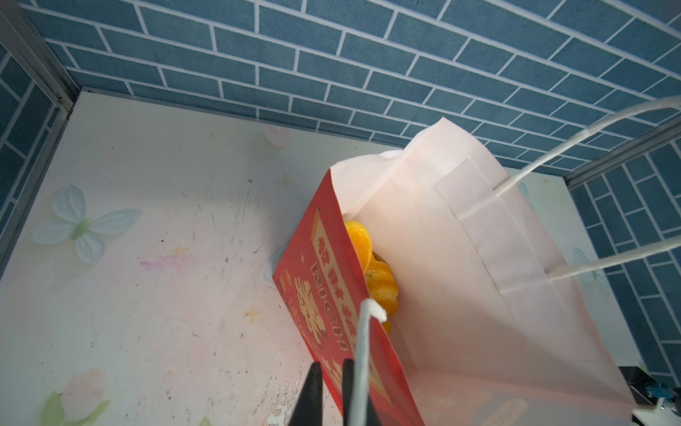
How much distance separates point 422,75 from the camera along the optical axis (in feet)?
1.33

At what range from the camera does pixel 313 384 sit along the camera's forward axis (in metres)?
0.07

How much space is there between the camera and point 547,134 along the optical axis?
549 mm

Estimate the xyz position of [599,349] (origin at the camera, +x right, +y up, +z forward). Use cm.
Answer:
(16.2, -6.6, 14.4)

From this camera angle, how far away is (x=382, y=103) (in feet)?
1.48

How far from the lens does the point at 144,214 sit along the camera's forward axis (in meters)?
0.35

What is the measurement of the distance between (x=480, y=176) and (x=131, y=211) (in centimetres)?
44.0

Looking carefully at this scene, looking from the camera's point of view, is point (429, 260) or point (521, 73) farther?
point (521, 73)

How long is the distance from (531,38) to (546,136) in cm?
28.7

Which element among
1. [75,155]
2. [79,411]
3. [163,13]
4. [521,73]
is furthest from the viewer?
[521,73]

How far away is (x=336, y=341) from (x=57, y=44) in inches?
21.61

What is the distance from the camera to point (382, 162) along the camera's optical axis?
15.8 cm

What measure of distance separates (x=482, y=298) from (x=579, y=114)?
0.57 meters

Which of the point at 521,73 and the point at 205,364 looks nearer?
the point at 205,364

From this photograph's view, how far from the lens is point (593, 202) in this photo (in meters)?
0.67

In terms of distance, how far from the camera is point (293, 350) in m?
0.34

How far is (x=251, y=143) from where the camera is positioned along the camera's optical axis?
44.3 cm

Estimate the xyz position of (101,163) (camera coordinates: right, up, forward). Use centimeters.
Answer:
(-35.3, 10.0, 36.6)

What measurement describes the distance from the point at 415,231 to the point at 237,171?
0.32m

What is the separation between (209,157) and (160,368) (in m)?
0.30

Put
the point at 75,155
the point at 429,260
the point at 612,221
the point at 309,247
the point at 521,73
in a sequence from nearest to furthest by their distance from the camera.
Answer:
the point at 309,247
the point at 429,260
the point at 75,155
the point at 521,73
the point at 612,221

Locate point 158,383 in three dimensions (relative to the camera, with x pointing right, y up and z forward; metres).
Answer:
(-0.212, -0.173, 0.293)

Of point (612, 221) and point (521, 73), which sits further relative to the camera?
point (612, 221)
